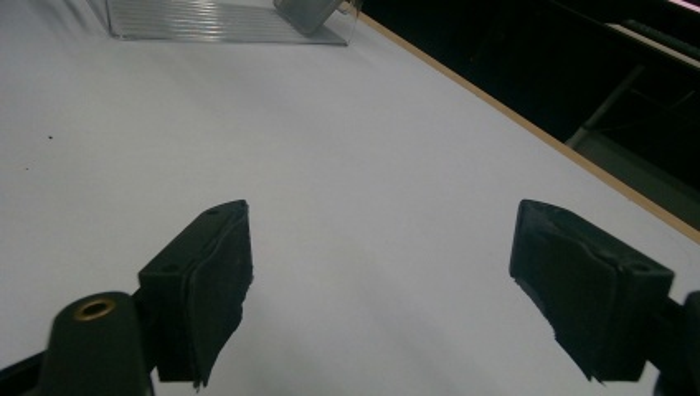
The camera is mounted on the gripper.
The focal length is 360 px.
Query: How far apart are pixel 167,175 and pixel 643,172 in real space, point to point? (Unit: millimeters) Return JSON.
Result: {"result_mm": 1786}
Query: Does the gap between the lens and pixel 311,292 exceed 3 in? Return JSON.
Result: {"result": true}
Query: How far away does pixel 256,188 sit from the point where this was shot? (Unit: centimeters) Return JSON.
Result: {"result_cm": 20.9}
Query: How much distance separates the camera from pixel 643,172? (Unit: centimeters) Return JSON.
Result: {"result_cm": 143.4}
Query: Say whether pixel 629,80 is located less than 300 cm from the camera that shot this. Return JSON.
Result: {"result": true}
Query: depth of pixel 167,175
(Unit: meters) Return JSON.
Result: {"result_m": 0.195}
